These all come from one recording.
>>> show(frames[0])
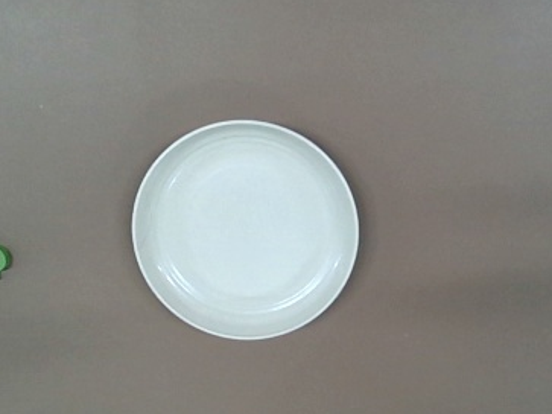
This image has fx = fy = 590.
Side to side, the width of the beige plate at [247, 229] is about 200 mm.
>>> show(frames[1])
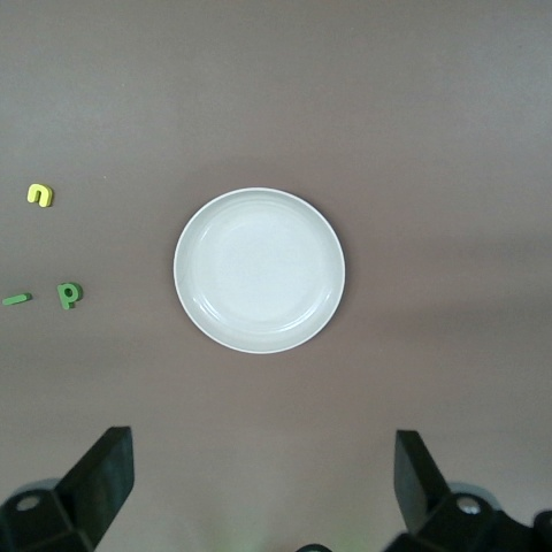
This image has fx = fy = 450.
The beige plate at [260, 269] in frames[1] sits 533 mm from the camera.
